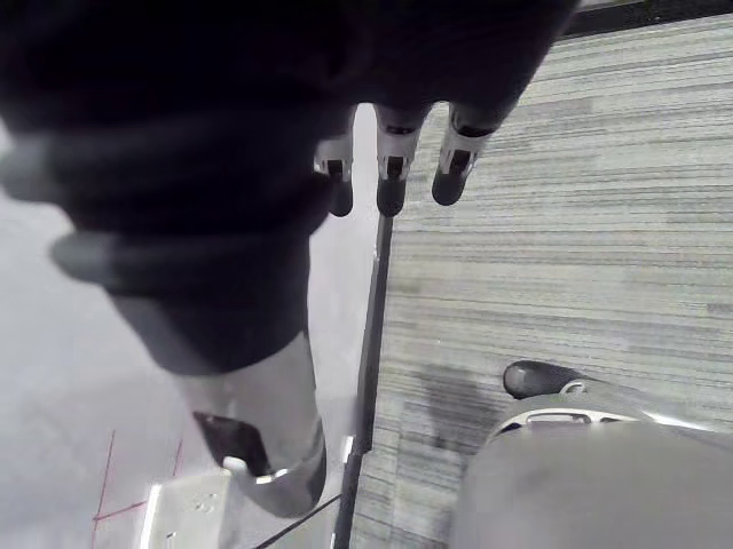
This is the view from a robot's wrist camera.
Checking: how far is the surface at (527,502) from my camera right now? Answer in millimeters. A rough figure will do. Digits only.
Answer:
147
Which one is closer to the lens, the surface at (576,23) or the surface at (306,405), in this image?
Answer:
surface at (306,405)
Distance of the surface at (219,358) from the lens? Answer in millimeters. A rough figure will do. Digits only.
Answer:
71
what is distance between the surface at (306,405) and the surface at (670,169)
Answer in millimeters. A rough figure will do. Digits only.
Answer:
756
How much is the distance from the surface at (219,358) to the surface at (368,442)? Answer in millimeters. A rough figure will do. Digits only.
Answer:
616
